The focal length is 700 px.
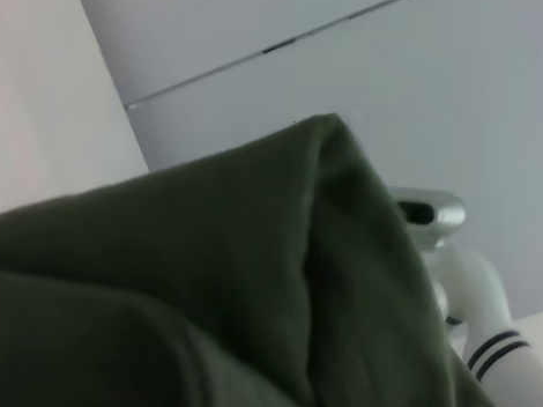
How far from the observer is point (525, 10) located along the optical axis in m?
0.702

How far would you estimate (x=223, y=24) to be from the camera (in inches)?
29.62

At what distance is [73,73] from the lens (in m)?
0.681

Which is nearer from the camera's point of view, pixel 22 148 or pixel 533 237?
pixel 22 148

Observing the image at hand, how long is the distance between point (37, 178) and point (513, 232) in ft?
1.586

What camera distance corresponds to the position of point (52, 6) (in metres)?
0.686

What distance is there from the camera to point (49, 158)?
22.80 inches

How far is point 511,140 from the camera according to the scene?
0.730 meters

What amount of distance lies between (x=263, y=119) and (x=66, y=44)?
215mm

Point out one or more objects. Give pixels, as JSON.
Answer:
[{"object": "lifted cloth", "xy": [158, 305]}]

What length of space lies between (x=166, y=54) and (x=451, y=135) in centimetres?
31.8

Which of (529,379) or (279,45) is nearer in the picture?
(529,379)

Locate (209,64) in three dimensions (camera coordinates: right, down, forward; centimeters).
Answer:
(-6.7, -15.2, 76.3)

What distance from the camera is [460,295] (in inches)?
25.49

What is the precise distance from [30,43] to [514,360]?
0.494 metres

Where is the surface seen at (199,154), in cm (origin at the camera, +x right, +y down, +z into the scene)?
(-8.1, -5.5, 78.8)

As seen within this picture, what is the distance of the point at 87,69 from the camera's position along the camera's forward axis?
71.3cm
